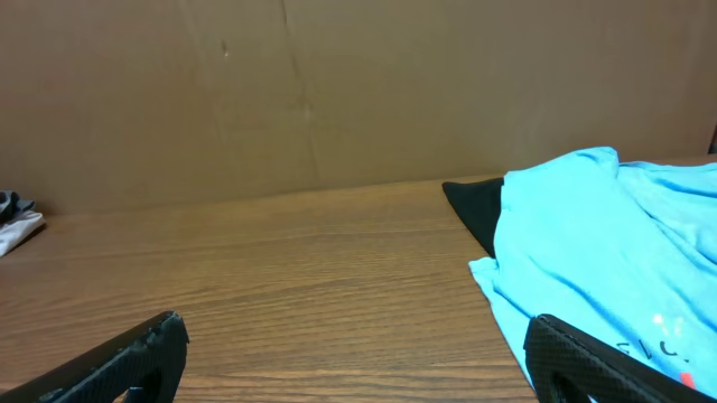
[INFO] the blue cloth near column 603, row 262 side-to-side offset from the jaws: Right: 24.5 cm.
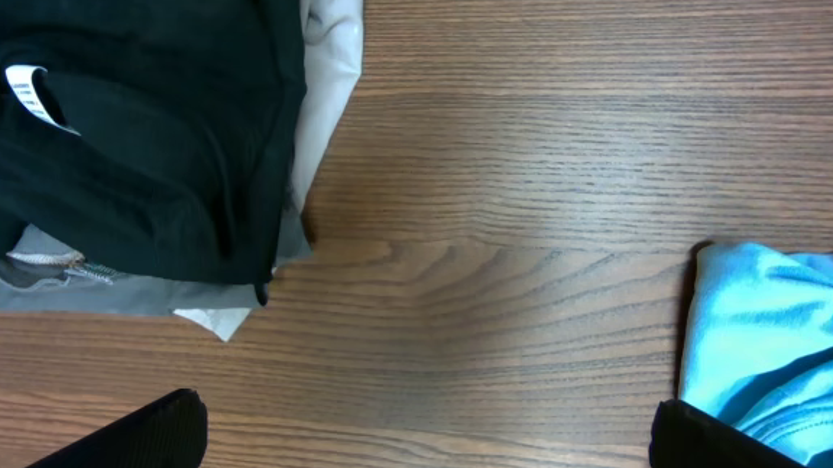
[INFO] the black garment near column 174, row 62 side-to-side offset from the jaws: Left: 10.6 cm.
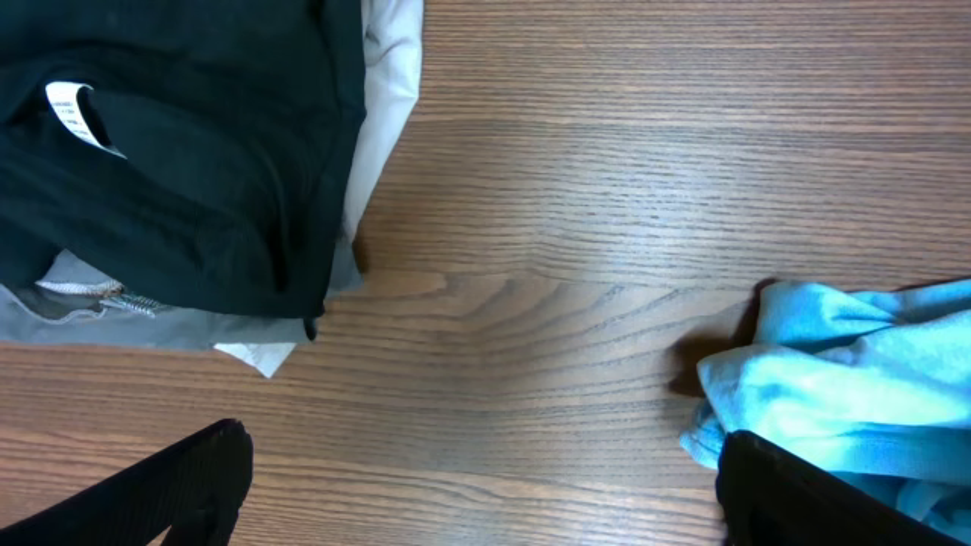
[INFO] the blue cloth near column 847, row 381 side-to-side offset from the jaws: Right: 17.3 cm.
